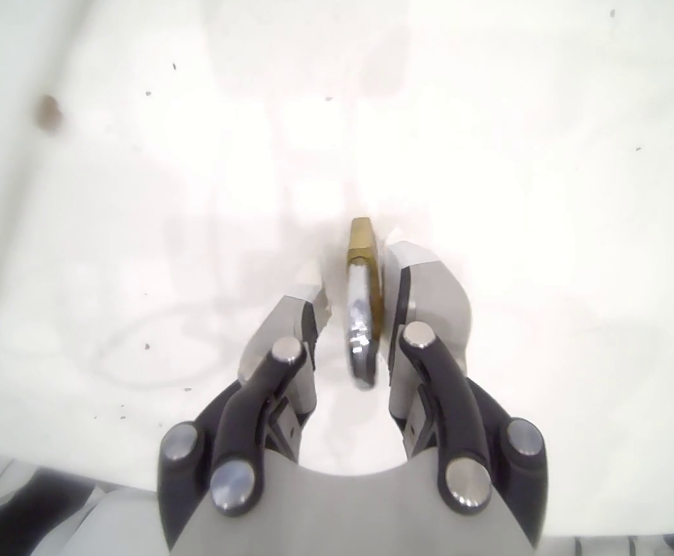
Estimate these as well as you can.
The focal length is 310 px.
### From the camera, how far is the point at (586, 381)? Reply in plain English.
Its depth is about 17.0 centimetres.

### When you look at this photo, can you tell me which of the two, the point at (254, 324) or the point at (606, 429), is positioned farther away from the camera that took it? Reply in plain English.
The point at (606, 429) is deeper.

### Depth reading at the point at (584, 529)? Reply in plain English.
Depth: 25.1 centimetres.

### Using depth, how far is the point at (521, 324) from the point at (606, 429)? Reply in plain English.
Best guess: 12.3 centimetres.

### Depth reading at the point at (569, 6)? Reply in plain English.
9.1 centimetres from the camera.

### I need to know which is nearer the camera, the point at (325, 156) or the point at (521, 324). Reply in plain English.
That's the point at (325, 156).

